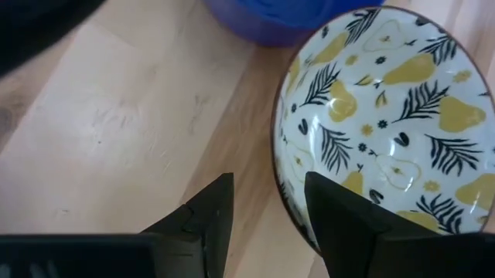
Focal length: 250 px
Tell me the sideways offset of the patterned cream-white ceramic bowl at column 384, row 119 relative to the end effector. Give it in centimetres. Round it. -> 7 centimetres right.
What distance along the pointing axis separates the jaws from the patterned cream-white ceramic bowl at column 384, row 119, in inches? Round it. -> 2 inches.
